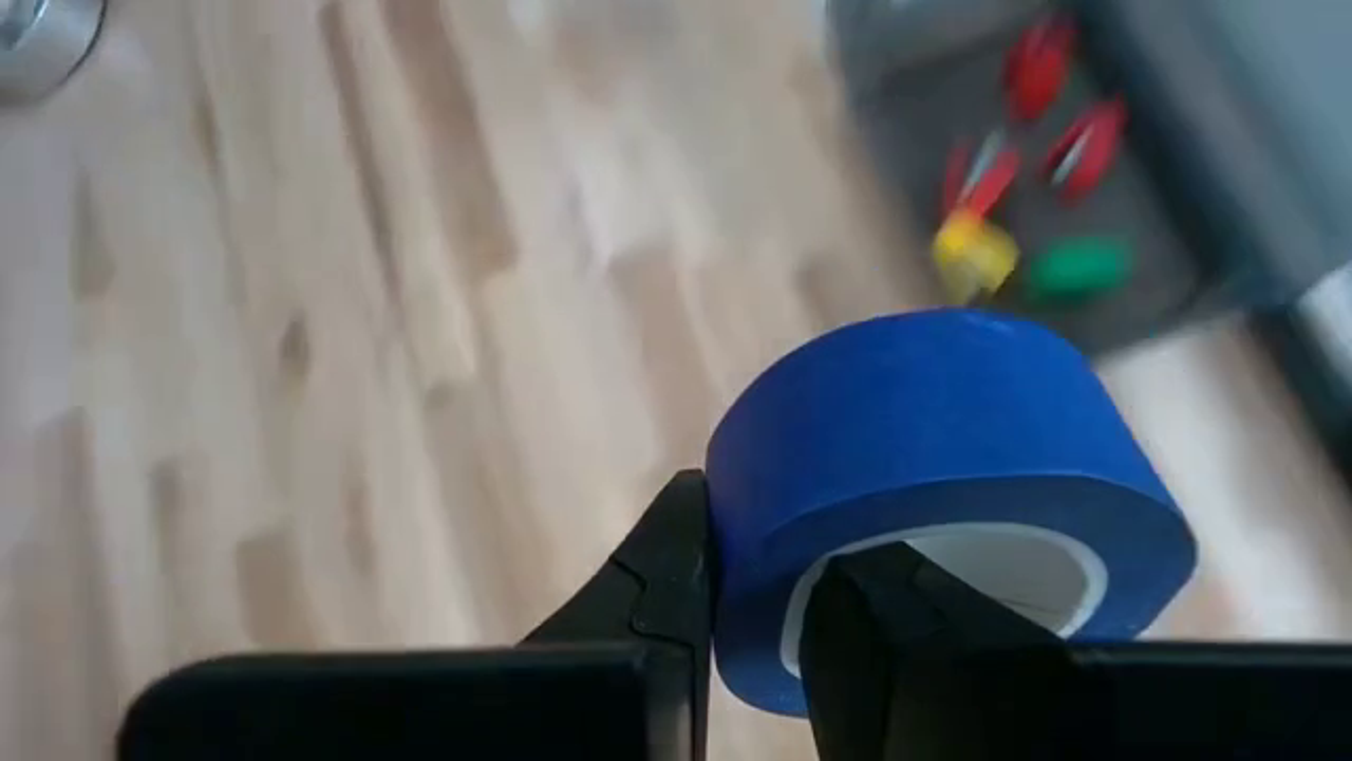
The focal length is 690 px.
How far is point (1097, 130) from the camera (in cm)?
32.2
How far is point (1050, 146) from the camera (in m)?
0.34
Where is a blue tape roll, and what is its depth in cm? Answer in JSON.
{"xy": [932, 434], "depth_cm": 7.5}
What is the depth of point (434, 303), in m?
0.40
